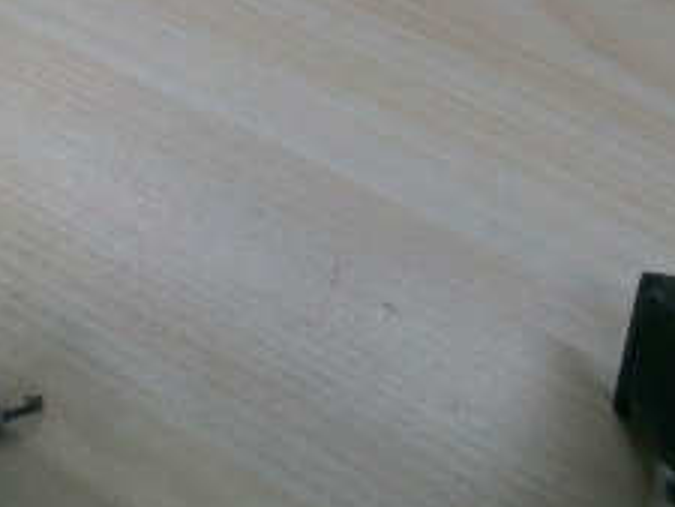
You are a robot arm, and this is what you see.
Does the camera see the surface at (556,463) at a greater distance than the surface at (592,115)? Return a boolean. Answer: false
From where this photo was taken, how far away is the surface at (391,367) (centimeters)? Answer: approx. 10.5 cm
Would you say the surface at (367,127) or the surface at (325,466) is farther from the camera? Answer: the surface at (367,127)
